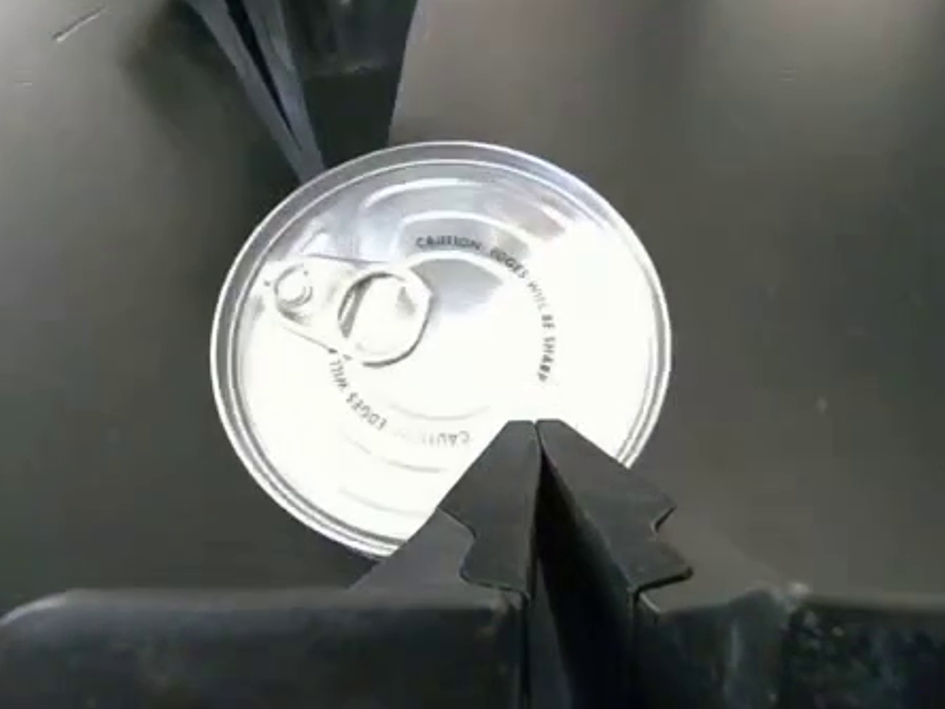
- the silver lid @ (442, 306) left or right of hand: Left
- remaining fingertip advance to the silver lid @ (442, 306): 0.03 meters
